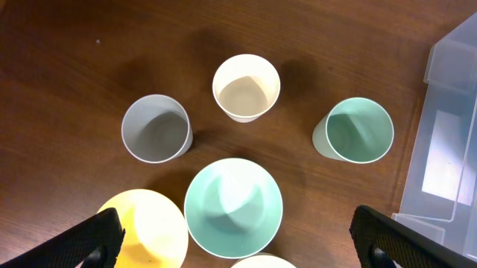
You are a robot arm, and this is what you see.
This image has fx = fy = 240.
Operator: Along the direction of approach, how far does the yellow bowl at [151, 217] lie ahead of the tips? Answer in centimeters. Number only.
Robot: 18.0
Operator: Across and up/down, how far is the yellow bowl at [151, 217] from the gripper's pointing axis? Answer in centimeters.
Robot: left: 12.2 / down: 17.9
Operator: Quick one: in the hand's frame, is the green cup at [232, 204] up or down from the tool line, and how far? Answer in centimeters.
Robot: down: 16.5
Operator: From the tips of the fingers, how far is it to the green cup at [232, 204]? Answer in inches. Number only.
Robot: 9.9
